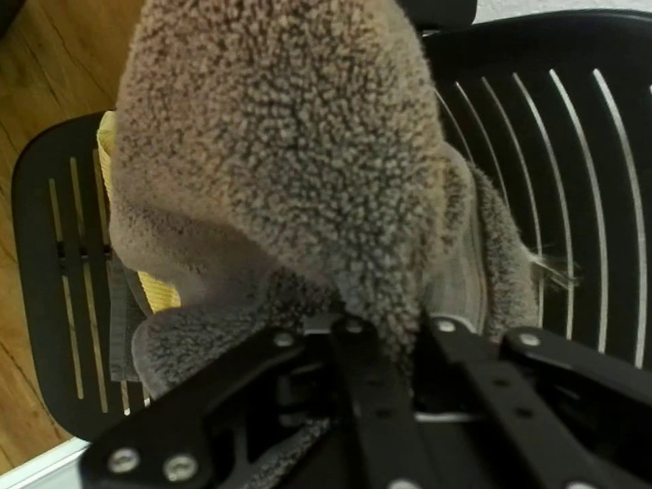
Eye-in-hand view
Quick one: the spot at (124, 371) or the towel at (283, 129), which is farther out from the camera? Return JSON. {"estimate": "spot at (124, 371)"}
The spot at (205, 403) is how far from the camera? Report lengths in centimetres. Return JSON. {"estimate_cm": 9.5}
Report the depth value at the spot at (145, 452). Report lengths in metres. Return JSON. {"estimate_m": 0.082}
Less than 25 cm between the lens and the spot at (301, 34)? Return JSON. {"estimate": true}
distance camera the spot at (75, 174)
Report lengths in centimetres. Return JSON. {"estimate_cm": 54.9}
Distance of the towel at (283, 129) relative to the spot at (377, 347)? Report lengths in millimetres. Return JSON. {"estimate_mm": 57}
